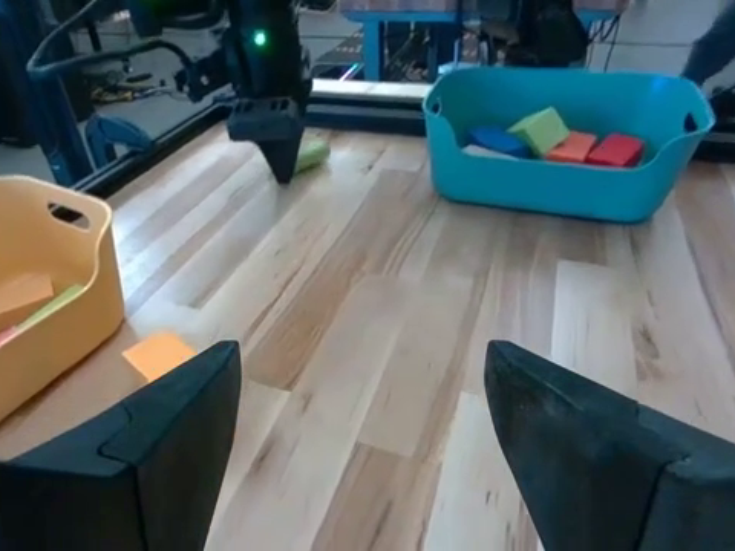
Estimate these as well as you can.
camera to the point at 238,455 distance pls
The distance from the camera to the point at 238,455 is 24.4 cm.
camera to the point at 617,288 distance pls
The distance from the camera to the point at 617,288 is 34.6 cm.
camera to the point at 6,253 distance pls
The distance from the camera to the point at 6,253 is 33.6 cm.
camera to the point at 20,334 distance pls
The distance from the camera to the point at 20,334 is 24.1 cm.
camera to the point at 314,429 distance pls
The distance from the camera to the point at 314,429 is 25.7 cm.
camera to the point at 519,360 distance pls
The distance from the camera to the point at 519,360 is 9.7 cm.
